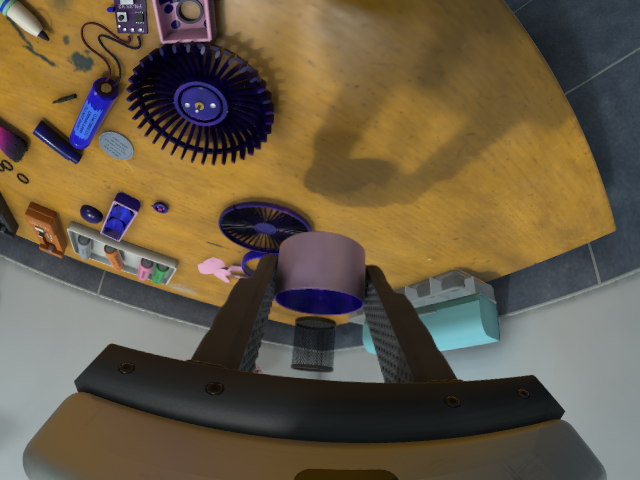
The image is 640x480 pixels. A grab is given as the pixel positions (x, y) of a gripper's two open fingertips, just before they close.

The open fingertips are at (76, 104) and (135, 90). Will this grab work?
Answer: No

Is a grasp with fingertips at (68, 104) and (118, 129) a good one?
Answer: Yes

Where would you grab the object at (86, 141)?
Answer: [[76, 89], [121, 120]]

